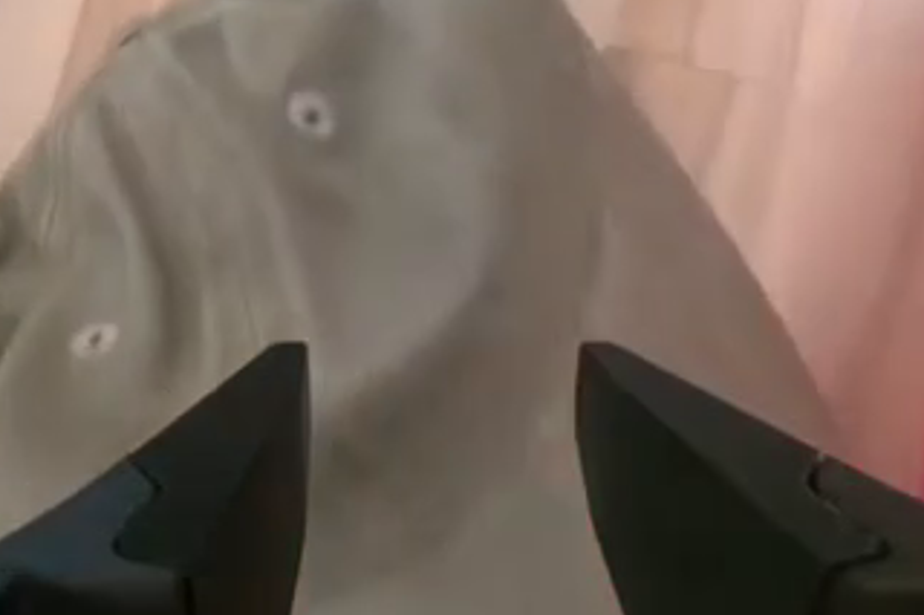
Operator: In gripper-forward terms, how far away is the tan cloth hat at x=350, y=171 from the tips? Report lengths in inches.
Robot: 1.9 inches
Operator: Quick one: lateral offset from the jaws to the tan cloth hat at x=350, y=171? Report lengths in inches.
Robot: 0.5 inches to the left
